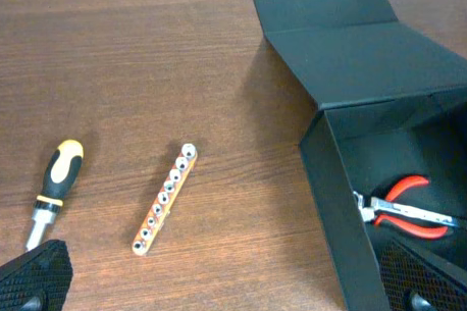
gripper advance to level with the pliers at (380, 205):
0.207 metres
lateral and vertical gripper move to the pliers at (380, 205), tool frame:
Right: 0.159 metres, down: 0.140 metres
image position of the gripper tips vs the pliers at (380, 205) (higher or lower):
Lower
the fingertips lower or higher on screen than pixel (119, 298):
Higher
